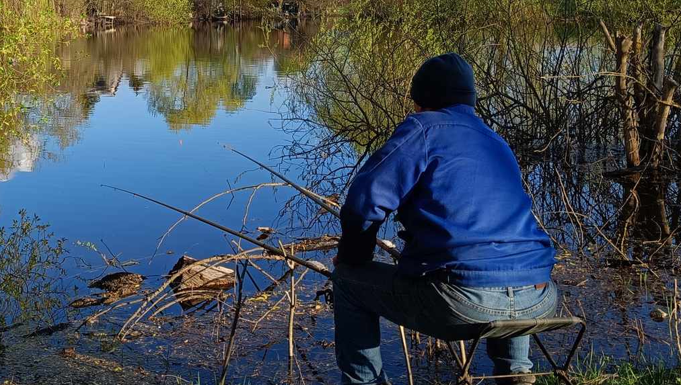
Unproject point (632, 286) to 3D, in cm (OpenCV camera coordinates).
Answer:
(214, 68, 690)

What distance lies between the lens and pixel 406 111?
38.0 ft

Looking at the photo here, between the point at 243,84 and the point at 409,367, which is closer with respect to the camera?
the point at 409,367

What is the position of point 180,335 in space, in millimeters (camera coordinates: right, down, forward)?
(-1097, 976, 5855)

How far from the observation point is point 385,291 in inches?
149

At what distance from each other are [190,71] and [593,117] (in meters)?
15.9

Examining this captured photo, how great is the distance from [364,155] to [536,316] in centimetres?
803

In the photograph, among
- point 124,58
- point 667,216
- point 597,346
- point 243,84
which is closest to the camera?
point 597,346

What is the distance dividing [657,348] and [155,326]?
3.21 meters

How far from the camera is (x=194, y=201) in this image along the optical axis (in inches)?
401

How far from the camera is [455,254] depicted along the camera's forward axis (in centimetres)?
363

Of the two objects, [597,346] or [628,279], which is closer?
[597,346]

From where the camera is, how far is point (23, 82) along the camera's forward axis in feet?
36.6

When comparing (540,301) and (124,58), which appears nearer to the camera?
(540,301)

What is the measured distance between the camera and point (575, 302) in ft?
21.2

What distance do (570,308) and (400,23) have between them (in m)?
6.27

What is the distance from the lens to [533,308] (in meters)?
3.85

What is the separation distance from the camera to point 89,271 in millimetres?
7459

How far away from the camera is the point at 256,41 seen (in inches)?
1558

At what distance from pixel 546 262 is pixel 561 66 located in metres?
8.02

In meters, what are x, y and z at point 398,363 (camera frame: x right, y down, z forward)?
(0.33, 1.02, 5.41)

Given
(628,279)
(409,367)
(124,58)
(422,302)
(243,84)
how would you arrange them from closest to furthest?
1. (422,302)
2. (409,367)
3. (628,279)
4. (243,84)
5. (124,58)

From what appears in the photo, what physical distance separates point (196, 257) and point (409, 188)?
4506 mm
